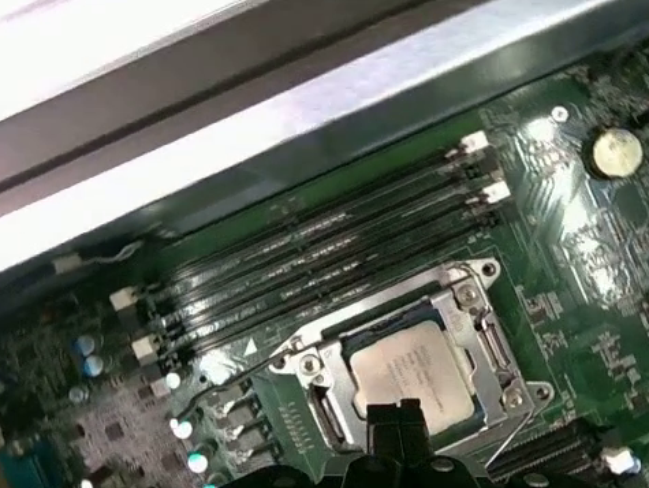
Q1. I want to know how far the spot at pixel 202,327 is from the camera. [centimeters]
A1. 22.7 cm or so.

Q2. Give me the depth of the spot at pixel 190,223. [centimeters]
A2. 22.3 cm or so.

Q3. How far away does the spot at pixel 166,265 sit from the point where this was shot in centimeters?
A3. Roughly 22.7 cm.

